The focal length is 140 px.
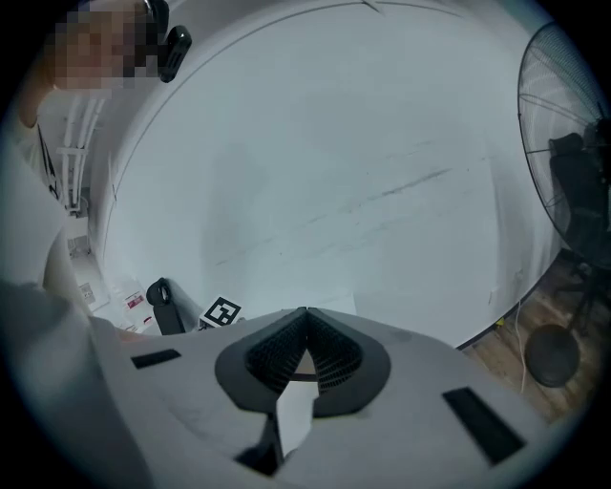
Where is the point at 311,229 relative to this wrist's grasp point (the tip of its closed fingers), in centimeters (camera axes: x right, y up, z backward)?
(2.4, 9.5, -40.7)

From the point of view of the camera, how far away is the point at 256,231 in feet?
1.812

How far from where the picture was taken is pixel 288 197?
501 millimetres

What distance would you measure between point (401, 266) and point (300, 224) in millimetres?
416

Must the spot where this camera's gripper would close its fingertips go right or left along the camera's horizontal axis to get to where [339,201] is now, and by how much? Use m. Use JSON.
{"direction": "right", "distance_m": 0.117}

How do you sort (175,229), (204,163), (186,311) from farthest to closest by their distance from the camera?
(186,311), (175,229), (204,163)

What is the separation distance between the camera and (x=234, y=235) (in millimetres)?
574

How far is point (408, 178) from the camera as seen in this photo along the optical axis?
1.362ft

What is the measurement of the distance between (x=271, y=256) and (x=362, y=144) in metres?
0.529

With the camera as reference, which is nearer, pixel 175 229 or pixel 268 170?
pixel 268 170

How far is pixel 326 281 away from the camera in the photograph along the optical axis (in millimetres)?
549

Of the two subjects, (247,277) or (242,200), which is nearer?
(242,200)

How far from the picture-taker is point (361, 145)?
16.48 inches

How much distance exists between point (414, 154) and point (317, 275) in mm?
575

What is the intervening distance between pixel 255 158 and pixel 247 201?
16.9 centimetres

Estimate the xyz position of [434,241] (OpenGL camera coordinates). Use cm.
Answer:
(48.7, 0.1, -44.4)

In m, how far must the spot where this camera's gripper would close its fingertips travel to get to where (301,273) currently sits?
0.459

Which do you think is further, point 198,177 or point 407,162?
point 198,177

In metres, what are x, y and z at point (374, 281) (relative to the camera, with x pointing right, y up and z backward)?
(0.262, -0.155, -0.518)

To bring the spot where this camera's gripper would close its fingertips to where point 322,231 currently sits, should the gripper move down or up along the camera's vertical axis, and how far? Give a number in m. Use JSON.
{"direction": "up", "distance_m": 0.088}

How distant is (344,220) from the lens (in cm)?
48.7

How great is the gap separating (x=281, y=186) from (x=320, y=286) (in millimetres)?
407

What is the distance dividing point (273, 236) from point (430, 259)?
2.040 ft

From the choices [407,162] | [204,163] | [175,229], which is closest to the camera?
[407,162]

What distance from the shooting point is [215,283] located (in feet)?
2.159

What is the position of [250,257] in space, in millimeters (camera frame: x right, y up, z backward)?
(-238, -68, -583)

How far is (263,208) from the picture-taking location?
527 mm
